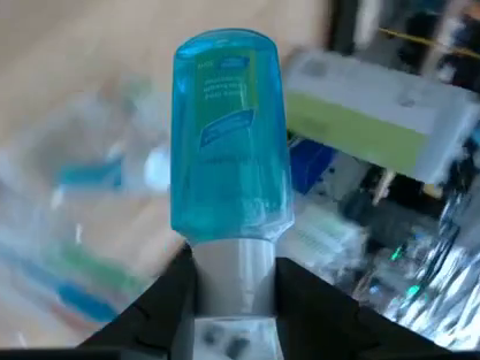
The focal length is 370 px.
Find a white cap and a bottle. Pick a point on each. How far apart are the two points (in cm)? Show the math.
White cap: at (236, 260), depth ≈ 9.3 cm
Bottle: at (231, 182), depth ≈ 9.4 cm
Difference across the image ≈ 2.0 cm
Depth difference = 9.4 − 9.3 = 0.1 cm
Distance = √(difference across the image² + depth difference²) = √(2.0² + 0.1²) = 2.0 cm
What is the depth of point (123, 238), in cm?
35.9
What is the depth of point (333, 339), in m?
0.065
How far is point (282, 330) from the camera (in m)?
0.091
